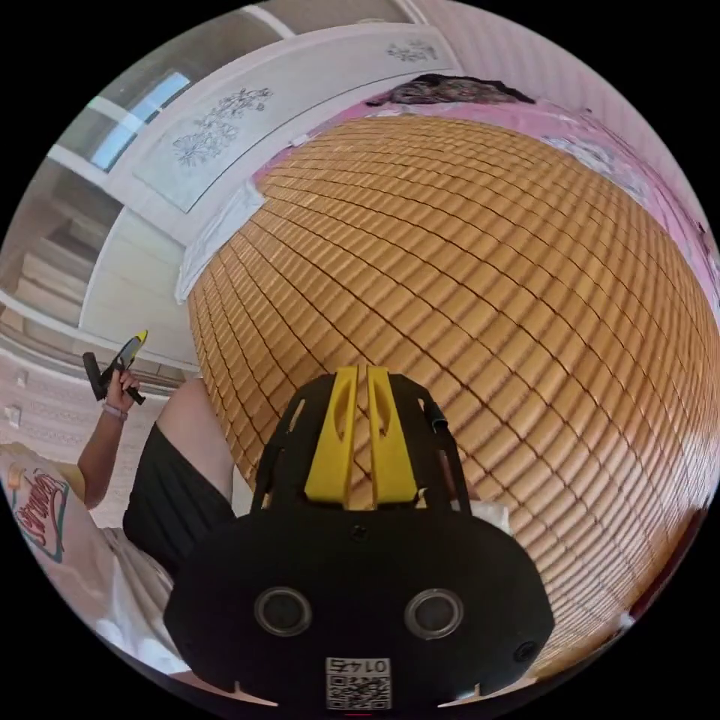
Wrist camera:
Question: Estimate how far from the lens the point at (475, 483) is.
Answer: 6.8 in

